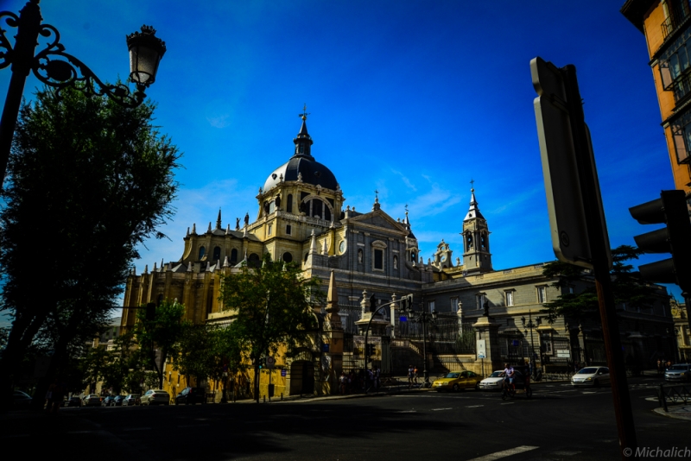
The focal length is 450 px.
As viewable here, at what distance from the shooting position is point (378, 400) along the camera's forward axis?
2008 centimetres

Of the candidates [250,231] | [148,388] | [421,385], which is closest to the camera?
[421,385]

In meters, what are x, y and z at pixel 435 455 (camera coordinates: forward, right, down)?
(7.27, 1.45, 3.62)

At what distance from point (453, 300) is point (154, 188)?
40.9 m

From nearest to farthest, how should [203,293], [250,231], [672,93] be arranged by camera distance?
[672,93]
[203,293]
[250,231]

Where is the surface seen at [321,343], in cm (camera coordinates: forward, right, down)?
(2544, -134, 635)

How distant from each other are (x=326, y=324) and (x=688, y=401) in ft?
53.6

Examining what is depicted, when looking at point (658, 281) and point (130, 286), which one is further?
point (130, 286)

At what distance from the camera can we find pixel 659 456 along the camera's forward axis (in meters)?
6.87

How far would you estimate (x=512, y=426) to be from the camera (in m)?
10.7

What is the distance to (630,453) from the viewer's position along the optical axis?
7.65ft

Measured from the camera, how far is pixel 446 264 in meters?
76.9

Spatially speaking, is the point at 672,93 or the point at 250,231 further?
the point at 250,231

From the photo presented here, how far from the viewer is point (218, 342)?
2989 centimetres

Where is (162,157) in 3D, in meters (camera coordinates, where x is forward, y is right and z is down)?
(19.22, -7.78, -3.11)

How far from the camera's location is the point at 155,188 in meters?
18.9

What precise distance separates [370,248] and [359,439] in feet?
155

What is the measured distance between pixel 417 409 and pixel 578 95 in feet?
44.6

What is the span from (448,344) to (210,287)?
31.4 metres

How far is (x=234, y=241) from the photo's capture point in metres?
62.4

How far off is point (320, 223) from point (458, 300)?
22.2 m

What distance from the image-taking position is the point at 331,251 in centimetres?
5662

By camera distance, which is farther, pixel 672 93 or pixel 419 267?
pixel 419 267
